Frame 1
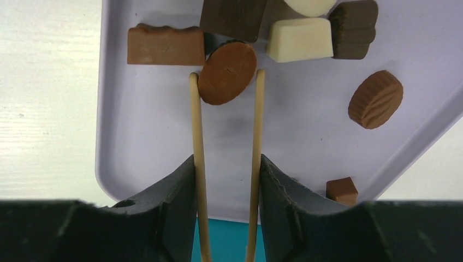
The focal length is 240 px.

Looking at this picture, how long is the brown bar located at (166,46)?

3 centimetres

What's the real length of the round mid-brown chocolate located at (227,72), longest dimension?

4 centimetres

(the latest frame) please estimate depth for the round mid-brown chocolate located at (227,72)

12 centimetres

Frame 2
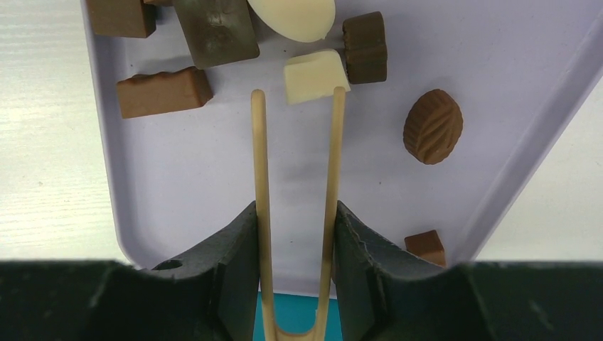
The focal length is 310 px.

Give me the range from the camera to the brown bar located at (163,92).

13 centimetres

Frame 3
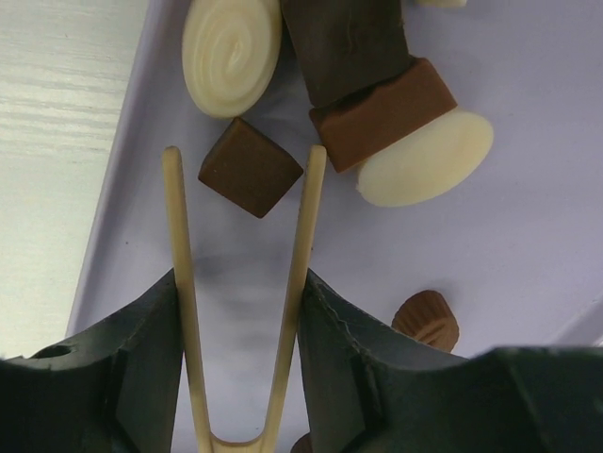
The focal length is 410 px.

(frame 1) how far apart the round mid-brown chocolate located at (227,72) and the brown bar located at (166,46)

3 centimetres

